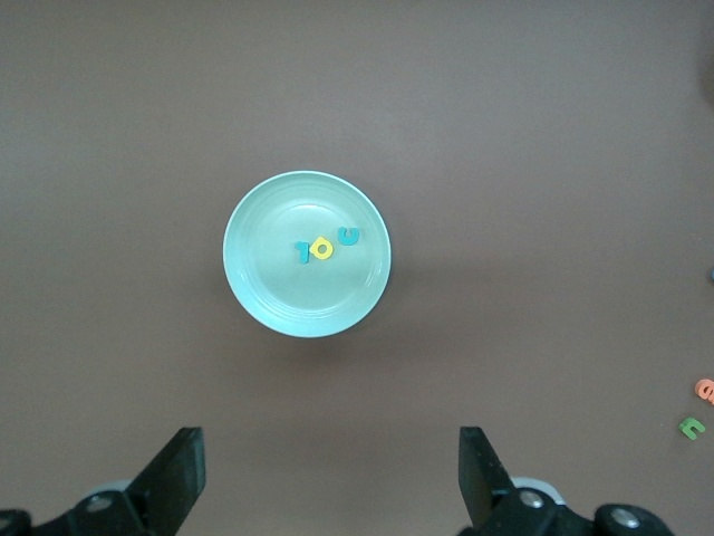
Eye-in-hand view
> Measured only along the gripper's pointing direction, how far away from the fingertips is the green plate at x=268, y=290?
About 37.4 centimeters.
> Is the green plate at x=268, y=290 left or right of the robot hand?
Left.
